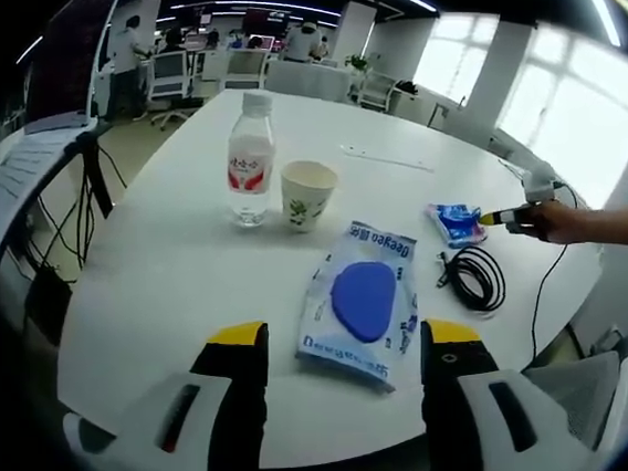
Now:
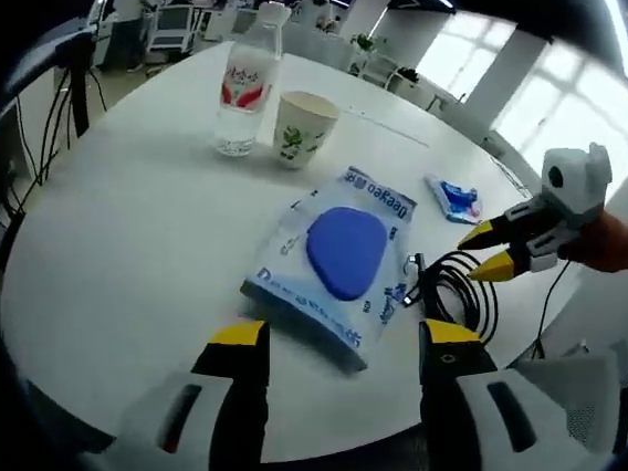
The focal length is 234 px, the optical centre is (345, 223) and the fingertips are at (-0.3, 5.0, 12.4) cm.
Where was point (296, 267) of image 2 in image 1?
[329, 326]
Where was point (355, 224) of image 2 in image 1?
[367, 276]
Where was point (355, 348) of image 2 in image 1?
[384, 378]
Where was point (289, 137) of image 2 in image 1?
[294, 207]
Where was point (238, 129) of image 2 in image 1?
[250, 207]
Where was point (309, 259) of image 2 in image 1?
[336, 317]
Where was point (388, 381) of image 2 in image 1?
[411, 397]
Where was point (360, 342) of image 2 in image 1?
[388, 371]
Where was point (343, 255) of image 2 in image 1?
[359, 306]
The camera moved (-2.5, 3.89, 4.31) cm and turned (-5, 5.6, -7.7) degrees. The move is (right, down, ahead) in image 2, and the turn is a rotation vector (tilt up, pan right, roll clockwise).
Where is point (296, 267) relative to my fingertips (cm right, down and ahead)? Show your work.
Match in image 1: (329, 326)
Lens distortion: too large to triangulate
Depth by eye ≈ 17.2 cm
Right of the camera = (x − centre x) × depth ÷ focal length = (296 − 345) × 17.2 ÷ 234 = -3.6 cm
Down from the camera = (y − centre y) × depth ÷ focal length = (267 − 223) × 17.2 ÷ 234 = 3.2 cm
Offset = (right, down, depth) − fingertips = (-3.6, 3.2, 17.2) − (-0.3, 5.0, 12.4) = (-3.3, -1.8, 4.8) cm
Between the fingers? no
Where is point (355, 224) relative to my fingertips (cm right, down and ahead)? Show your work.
Match in image 1: (367, 276)
Lens distortion: small
With the camera's turn undone = (367, 276) rotated by (5, -5.6, 7.7) degrees = (338, 256)
Parallax in y = 256 − 224 = 32 px
Pixels from centre = 256 − 223 = 33 px
Depth = (focal length × move down − pixels from centre × move ahead) ÷ parallax = (234 × 3.89 − 33 × 4.31) ÷ 32 = (910.26 − 142.23) ÷ 32 = 768.03 ÷ 32 = 24.0 cm
Right of the camera = (x − centre x) × depth ÷ focal length = (355 − 345) × 24.0 ÷ 234 = 1.0 cm
Down from the camera = (y − centre y) × depth ÷ focal length = (224 − 223) × 24.0 ÷ 234 = 0.1 cm
Offset = (right, down, depth) − fingertips = (1.0, 0.1, 24.0) − (-0.3, 5.0, 12.4) = (1.3, -4.9, 11.6) cm
Between the fingers? no
